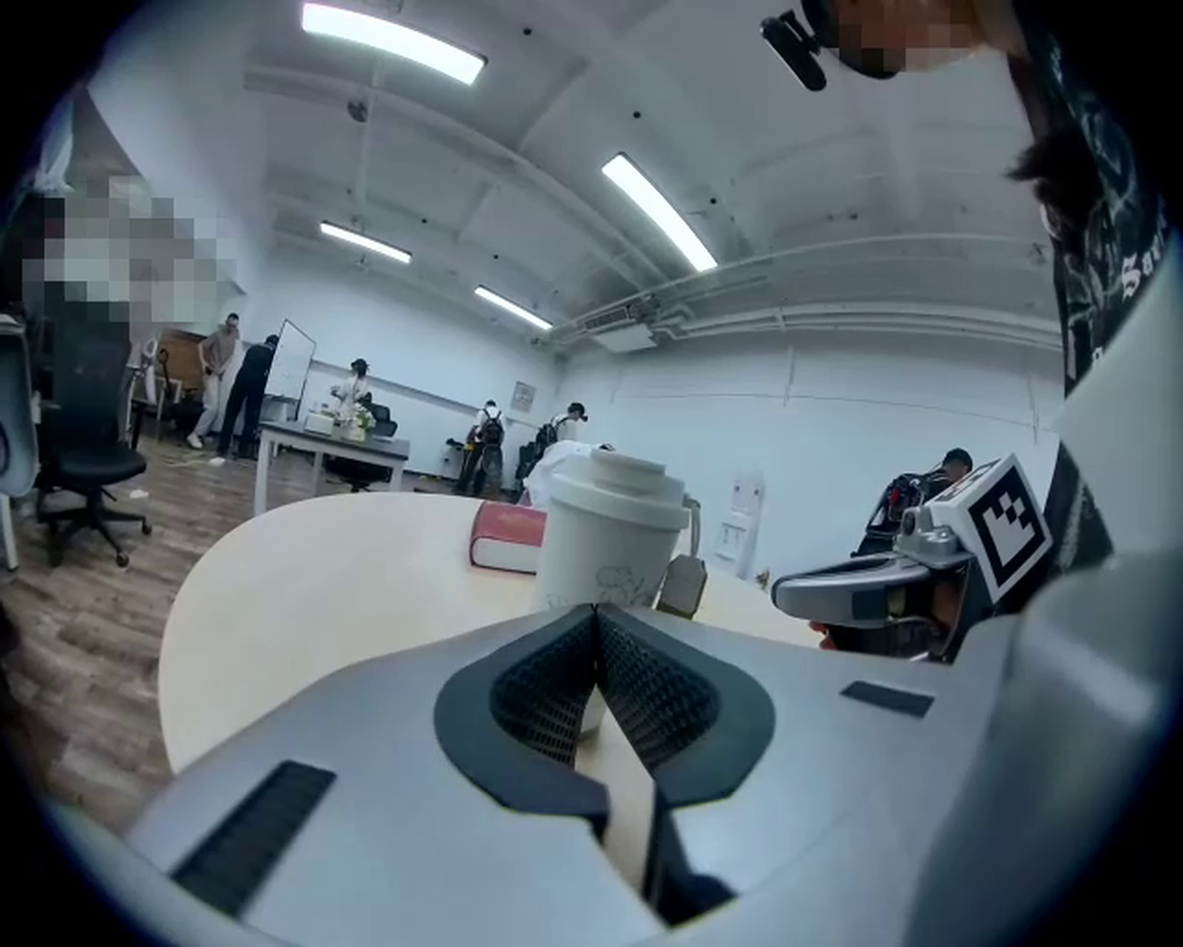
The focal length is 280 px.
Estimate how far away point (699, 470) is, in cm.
322.5
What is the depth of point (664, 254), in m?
2.851
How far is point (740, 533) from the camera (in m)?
2.522
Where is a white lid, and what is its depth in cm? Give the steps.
Location: (610, 485)
Edges: (562, 472), (682, 502)
Size in pixels = √((682 - 562)² + (502 - 472)²) = 124 px
Actual size ≈ 6.9 cm
Depth = focal length · actual size / size in pixels = 280 · 6.9 / 124 = 15.6 cm
